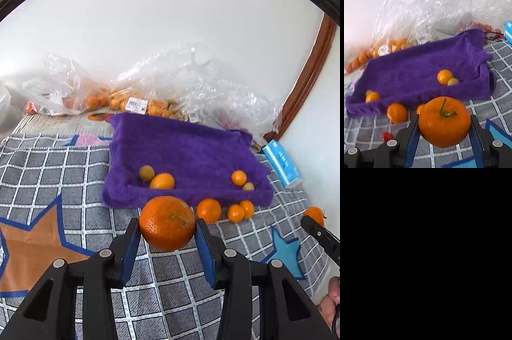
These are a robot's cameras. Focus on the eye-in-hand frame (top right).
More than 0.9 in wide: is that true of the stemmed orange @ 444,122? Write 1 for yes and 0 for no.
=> 1
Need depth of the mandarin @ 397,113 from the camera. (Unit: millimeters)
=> Its depth is about 237 mm.
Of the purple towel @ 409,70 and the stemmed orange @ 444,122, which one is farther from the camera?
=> The purple towel.
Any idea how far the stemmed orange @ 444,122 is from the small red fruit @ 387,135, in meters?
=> The distance is about 0.168 m.
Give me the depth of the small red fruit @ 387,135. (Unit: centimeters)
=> The small red fruit @ 387,135 sits about 21.3 cm away.
